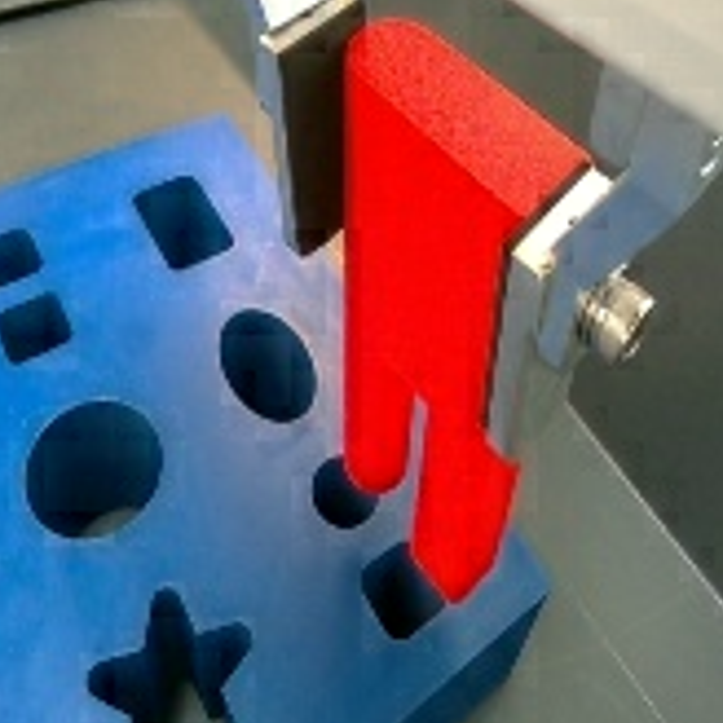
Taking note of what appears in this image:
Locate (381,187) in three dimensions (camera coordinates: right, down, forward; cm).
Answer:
(0.4, -2.5, 13.7)

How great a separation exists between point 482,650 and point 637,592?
0.350ft

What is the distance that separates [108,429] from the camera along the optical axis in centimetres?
24.9

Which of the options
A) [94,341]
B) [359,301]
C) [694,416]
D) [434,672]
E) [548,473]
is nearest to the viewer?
[359,301]

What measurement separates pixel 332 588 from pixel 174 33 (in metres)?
0.353

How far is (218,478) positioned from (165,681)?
5.4 cm

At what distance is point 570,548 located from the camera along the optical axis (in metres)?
0.287

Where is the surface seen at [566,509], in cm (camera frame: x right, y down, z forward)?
(9.1, 4.9, 29.8)

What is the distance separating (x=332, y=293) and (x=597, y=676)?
0.154m

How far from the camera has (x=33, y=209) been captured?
0.290 m

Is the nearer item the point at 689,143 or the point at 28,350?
the point at 689,143

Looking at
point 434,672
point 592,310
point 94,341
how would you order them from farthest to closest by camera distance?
point 94,341, point 434,672, point 592,310

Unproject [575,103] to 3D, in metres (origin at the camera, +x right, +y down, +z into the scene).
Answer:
(0.096, -0.086, 0.312)

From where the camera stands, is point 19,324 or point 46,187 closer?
point 19,324

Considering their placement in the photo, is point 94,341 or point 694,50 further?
point 94,341

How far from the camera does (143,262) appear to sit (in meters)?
0.279

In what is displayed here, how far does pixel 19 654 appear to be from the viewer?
0.627 ft

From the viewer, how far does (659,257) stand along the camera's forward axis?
289mm

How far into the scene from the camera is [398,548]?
0.224 m

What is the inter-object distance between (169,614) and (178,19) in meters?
0.355

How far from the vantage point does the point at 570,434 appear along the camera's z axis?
32.1 centimetres

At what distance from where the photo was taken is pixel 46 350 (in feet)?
0.909
